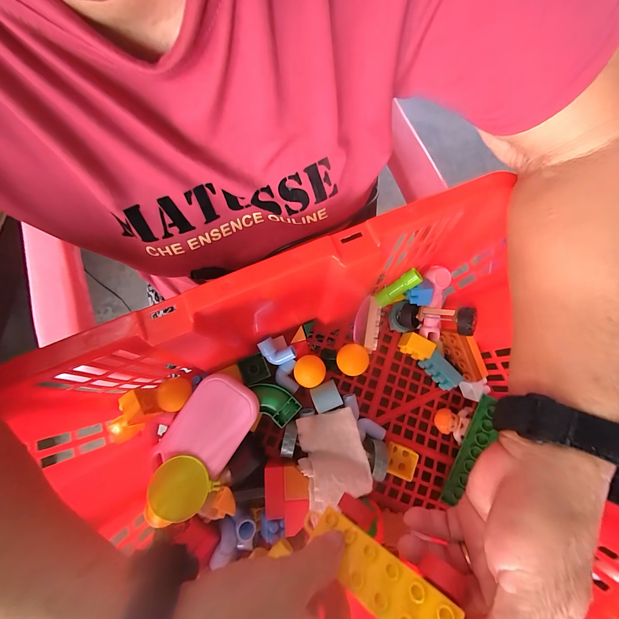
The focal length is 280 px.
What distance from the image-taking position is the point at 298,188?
226 mm

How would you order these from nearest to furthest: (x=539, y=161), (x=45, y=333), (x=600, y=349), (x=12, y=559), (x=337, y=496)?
(x=12, y=559) → (x=600, y=349) → (x=539, y=161) → (x=337, y=496) → (x=45, y=333)

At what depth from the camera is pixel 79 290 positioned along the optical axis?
34.4cm

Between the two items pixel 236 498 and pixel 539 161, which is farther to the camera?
pixel 236 498

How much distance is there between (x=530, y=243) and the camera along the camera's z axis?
0.622 feet

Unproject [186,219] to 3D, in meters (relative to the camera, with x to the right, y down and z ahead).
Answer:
(-0.099, -0.073, 0.224)

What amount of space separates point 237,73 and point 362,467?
1.124ft

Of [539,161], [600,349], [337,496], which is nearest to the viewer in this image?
[600,349]

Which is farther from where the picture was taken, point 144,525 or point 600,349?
point 144,525

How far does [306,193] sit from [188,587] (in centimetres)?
26.0

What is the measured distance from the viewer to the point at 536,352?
179 millimetres

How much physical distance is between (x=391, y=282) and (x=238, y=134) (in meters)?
0.216

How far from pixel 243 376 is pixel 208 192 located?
198mm

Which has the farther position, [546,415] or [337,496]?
[337,496]

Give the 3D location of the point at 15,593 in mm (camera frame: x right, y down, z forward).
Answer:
(-127, 122, 119)

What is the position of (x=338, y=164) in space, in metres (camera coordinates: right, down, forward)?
(0.024, -0.117, 0.222)

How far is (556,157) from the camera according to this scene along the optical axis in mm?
180

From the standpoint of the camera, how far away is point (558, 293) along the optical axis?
0.173 metres

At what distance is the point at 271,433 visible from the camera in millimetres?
327

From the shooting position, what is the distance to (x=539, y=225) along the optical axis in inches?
7.30

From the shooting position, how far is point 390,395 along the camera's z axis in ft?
1.125

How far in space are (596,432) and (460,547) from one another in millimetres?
124

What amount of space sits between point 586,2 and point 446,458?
0.380 m
